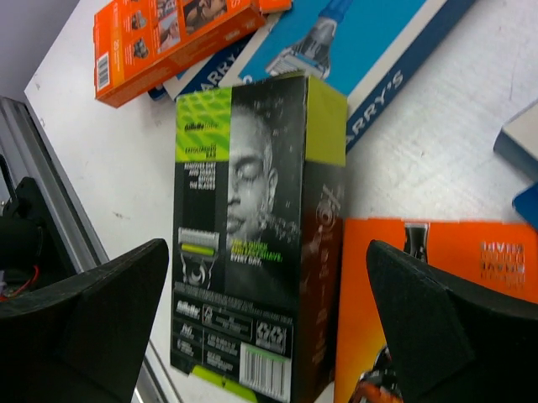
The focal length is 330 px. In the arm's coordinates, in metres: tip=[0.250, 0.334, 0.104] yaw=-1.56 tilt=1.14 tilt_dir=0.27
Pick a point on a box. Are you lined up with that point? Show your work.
Box: pixel (261, 146)
Going straight down, the gripper lands at: (282, 245)
Offset right in the picture ~ -0.007 m
Offset up in the picture ~ 0.052 m
Picture right, in the arm's axes = (cos(yaw), sin(yaw)) = (cos(-1.56), sin(-1.56)) = (0.011, -1.000)
Picture up, in the arm's axes = (-sin(yaw), cos(yaw)) = (1.000, 0.011)
Move = offset right * picture right + offset up * picture up = -0.007 * (0.011, -1.000) + 0.052 * (1.000, 0.011) = (0.052, 0.008) m
Target = tip + move = (0.250, 0.334) + (0.052, 0.008) = (0.302, 0.342) m
Length of the move = sqrt(0.052**2 + 0.008**2) = 0.053 m
Lined up (within 0.02 m)? 0.053 >= 0.02, so no
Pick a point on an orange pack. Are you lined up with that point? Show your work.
Orange pack: pixel (493, 255)
Going straight down, the gripper lands at: (282, 245)
Offset right in the picture ~ 0.095 m
Offset up in the picture ~ -0.005 m
Picture right, in the arm's axes = (cos(yaw), sin(yaw)) = (cos(-1.56), sin(-1.56)) = (0.011, -1.000)
Picture up, in the arm's axes = (-sin(yaw), cos(yaw)) = (1.000, 0.011)
Move = offset right * picture right + offset up * picture up = 0.095 * (0.011, -1.000) + (-0.005) * (1.000, 0.011) = (-0.004, -0.095) m
Target = tip + move = (0.250, 0.334) + (-0.004, -0.095) = (0.246, 0.239) m
Length of the move = sqrt((-0.004)**2 + (-0.095)**2) = 0.095 m
Lined up (within 0.02 m)? 0.095 >= 0.02, so no
